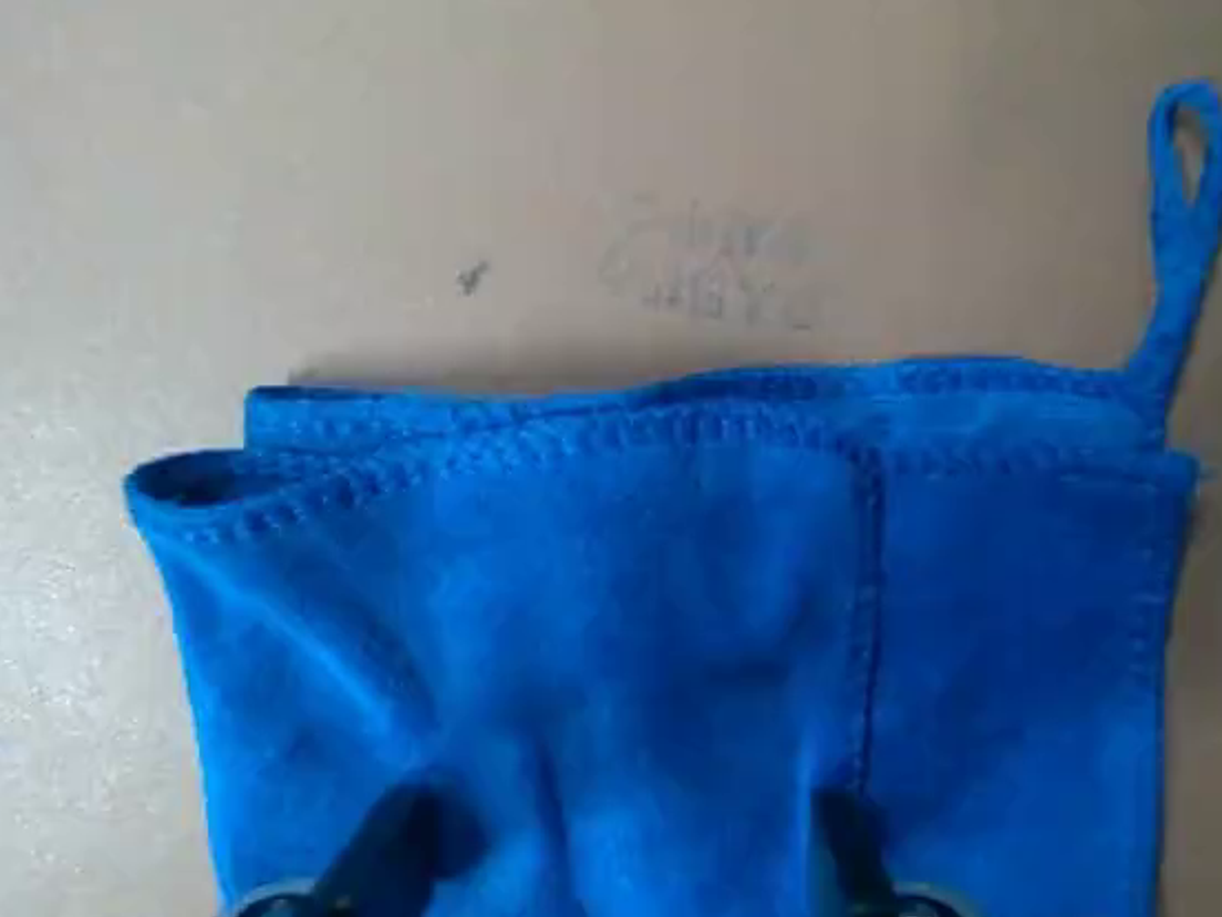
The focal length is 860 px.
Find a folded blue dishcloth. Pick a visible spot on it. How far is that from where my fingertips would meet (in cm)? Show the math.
Where the fingertips would meet: pixel (624, 813), depth ≈ 15.6 cm
Folded blue dishcloth: pixel (671, 599), depth ≈ 13.6 cm
Forward = object depth − fingertip depth = 13.6 − 15.6 = -2.0 cm
Right of the fingertips ≈ 0.9 cm
Down from the fingertips ≈ -4.1 cm
Distance = √(forward² + right² + down²) = √((-2.0)² + 0.9² + (-4.1)²) = 4.6 cm
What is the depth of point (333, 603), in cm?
13.2
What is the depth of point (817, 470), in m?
0.13
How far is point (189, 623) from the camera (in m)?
0.14
